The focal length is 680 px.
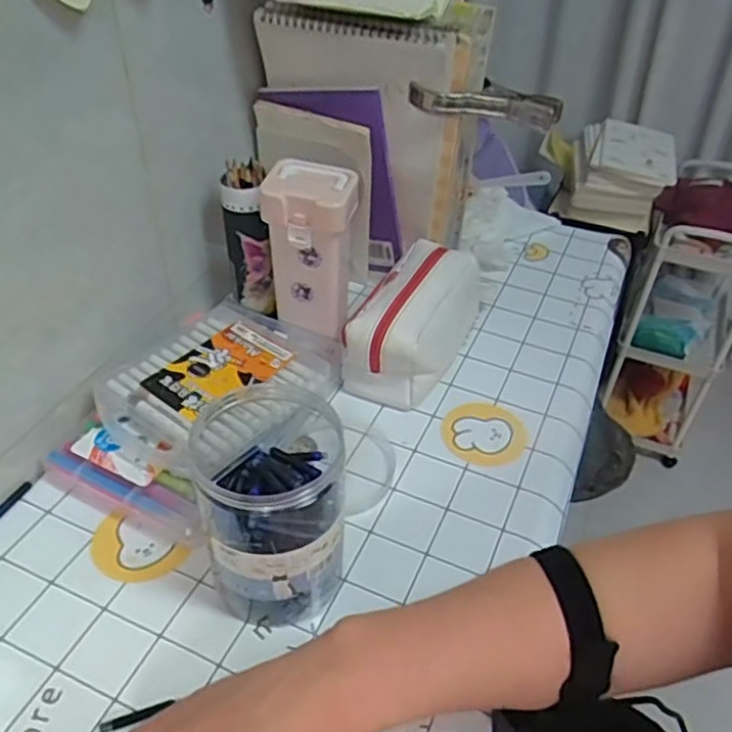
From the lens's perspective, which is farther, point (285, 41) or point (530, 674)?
point (285, 41)

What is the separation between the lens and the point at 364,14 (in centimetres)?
63.2

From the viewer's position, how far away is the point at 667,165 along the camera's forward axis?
4.495 feet

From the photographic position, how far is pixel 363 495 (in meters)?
0.588

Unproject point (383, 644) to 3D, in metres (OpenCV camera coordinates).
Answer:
(0.010, 0.149, 0.361)

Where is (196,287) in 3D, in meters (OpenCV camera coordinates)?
(-0.180, -0.083, 0.732)

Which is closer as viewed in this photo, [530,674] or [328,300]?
[530,674]

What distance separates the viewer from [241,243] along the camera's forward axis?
0.698 m

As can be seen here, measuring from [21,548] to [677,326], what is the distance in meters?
1.413

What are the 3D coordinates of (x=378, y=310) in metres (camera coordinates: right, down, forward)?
(0.012, -0.053, 0.648)

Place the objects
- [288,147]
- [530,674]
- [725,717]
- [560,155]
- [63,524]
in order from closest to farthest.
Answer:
[530,674], [63,524], [725,717], [288,147], [560,155]

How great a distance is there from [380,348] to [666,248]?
0.979m

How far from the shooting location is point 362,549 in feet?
1.797

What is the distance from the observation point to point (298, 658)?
1.207 ft

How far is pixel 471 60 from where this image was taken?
689mm

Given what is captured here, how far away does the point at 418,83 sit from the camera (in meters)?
0.678

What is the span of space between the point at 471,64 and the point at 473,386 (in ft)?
1.056

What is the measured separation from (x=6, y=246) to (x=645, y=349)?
1345 mm

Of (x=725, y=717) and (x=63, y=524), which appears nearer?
(x=63, y=524)

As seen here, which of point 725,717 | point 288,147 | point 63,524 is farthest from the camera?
point 288,147

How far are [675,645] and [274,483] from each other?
266 millimetres

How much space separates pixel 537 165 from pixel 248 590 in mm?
1273

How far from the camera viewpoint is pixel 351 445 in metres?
0.633
